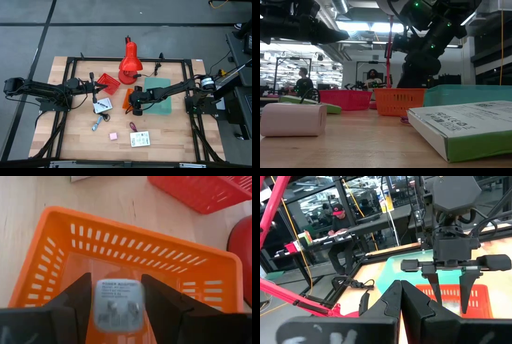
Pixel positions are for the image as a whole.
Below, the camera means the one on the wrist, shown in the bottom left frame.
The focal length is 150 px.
From this photo, how wide is the white power adapter at (118, 303)? [centimetres] Answer: To grasp the white power adapter at (118, 303), the gripper must open about 3.3 cm.
Please tell me the depth of the white power adapter at (118, 303) as seen from the camera. [centimetres] Answer: The distance between the camera and the white power adapter at (118, 303) comes out to 9.4 cm.
